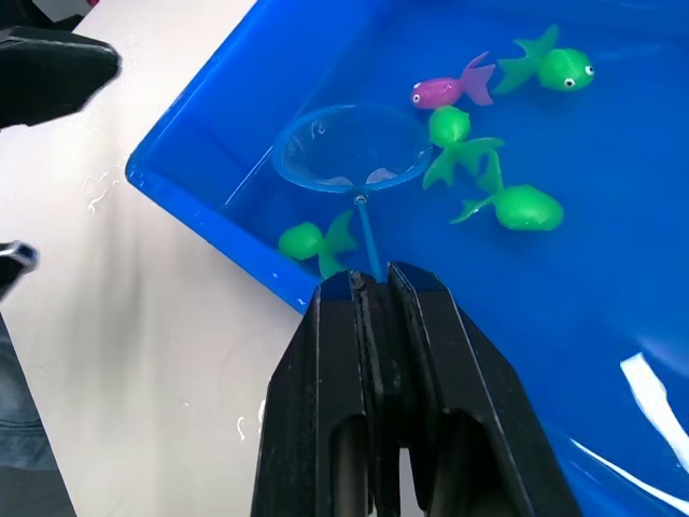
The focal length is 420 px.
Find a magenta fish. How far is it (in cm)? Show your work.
Pixel: (452, 88)
Edge pixels: (423, 108), (490, 77)
Size in the image = sqrt((490 - 423)**2 + (108 - 77)**2) = 74 px
Real size ~ 3.4 cm
Depth = focal length * real size / size in the image = 420 * 3.4 / 74 = 19.3 cm
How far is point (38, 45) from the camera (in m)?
0.138
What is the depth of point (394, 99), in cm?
21.7
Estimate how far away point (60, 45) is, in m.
0.139
